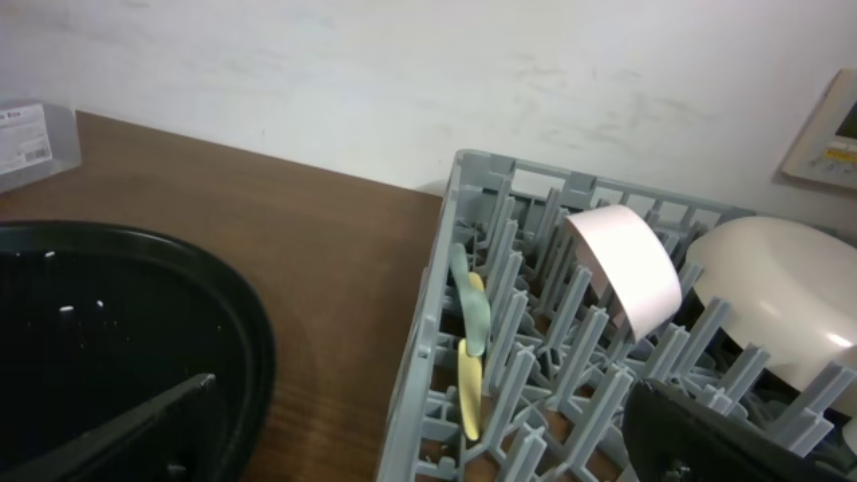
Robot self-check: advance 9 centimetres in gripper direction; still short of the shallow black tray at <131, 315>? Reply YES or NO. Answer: YES
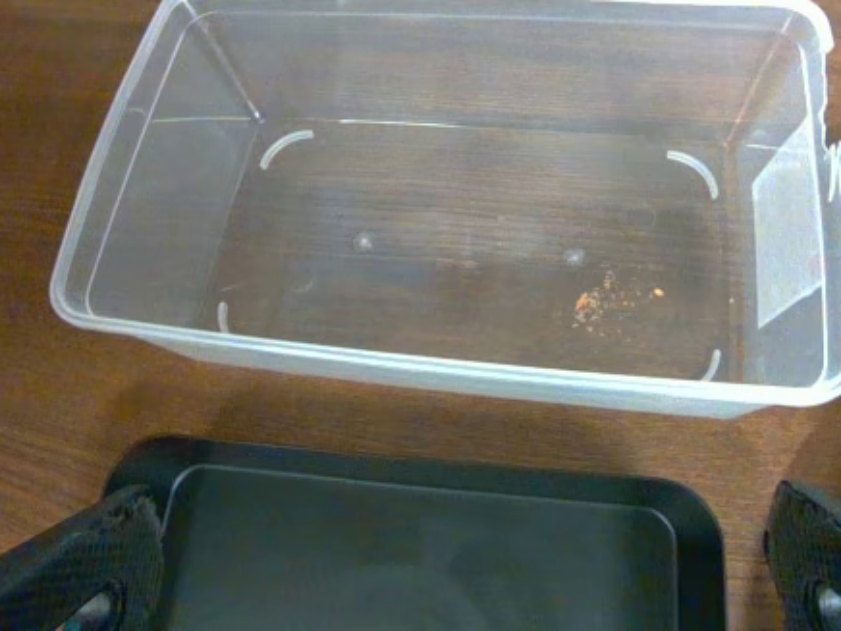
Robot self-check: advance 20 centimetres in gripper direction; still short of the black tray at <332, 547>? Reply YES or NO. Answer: NO
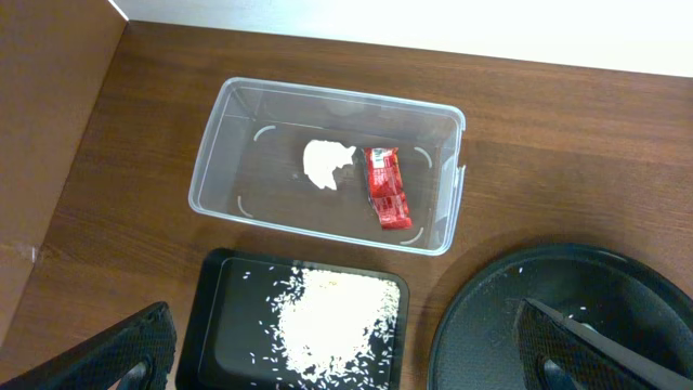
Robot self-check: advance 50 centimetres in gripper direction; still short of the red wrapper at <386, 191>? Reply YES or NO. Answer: NO
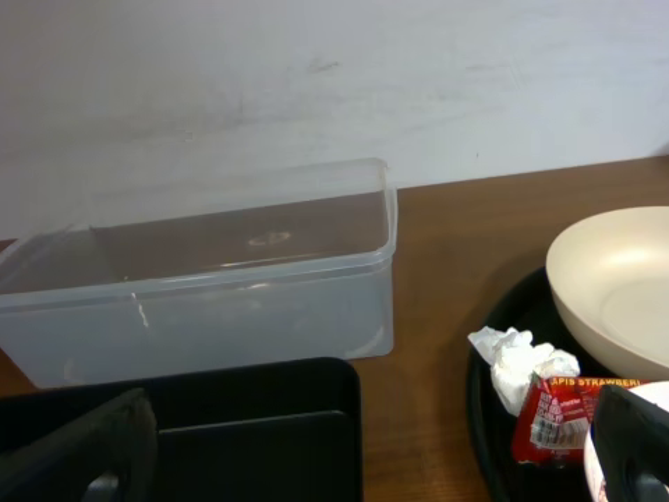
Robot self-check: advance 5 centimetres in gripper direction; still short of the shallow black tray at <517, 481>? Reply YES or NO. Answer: YES
